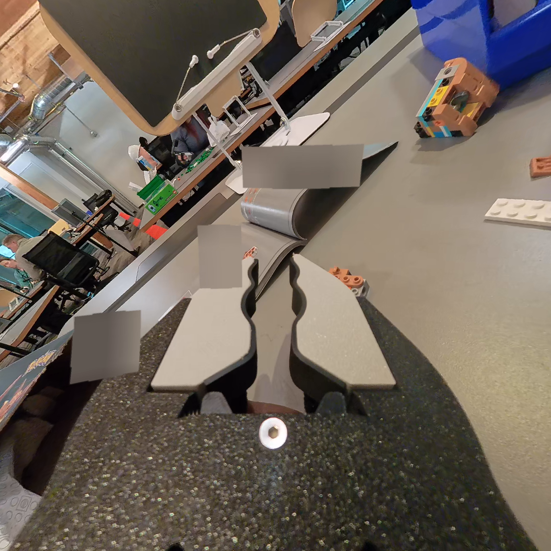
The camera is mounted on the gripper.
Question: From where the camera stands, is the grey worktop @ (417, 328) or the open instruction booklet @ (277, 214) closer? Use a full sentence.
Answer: Between the grey worktop @ (417, 328) and the open instruction booklet @ (277, 214), the one more in the foreground is the grey worktop.

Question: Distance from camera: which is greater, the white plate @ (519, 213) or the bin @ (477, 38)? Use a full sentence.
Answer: Between the white plate @ (519, 213) and the bin @ (477, 38), the one lying at greater depth is the bin.

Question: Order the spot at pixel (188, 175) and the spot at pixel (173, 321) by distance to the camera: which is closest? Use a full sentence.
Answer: From the camera's viewpoint, the closer of the spot at pixel (188, 175) and the spot at pixel (173, 321) is the spot at pixel (173, 321).

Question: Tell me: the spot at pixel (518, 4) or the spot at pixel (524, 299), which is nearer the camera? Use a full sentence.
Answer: Between the spot at pixel (518, 4) and the spot at pixel (524, 299), the one more in the foreground is the spot at pixel (524, 299).

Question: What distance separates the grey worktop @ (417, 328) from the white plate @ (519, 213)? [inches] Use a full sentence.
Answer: The vector from the grey worktop @ (417, 328) to the white plate @ (519, 213) has a length of 3.7 inches.

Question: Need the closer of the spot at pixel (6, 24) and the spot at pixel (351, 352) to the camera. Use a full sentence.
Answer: Looking at the spot at pixel (6, 24) and the spot at pixel (351, 352), the camera sits closer to the spot at pixel (351, 352).

